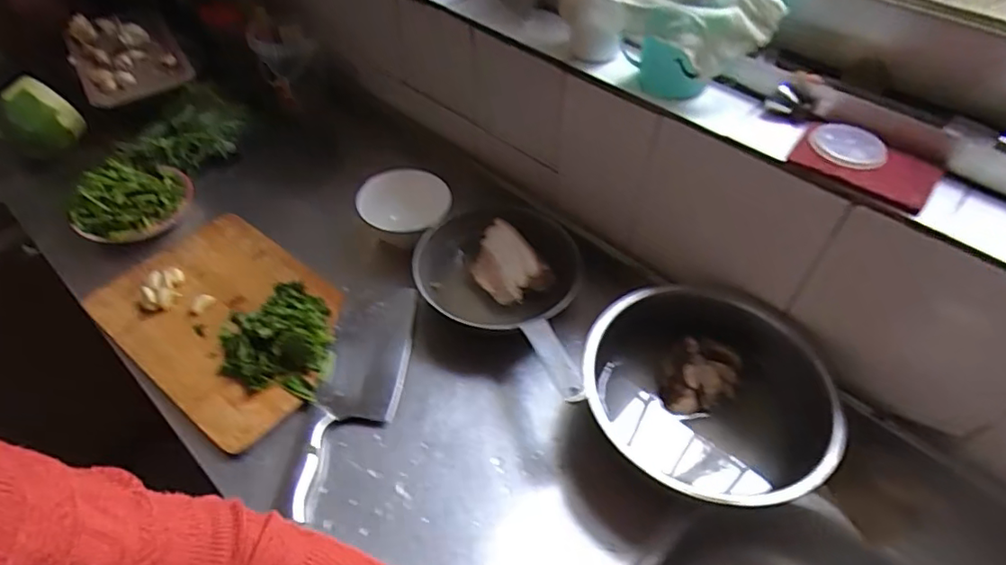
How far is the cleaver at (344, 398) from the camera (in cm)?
65.8
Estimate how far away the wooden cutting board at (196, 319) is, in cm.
71.3
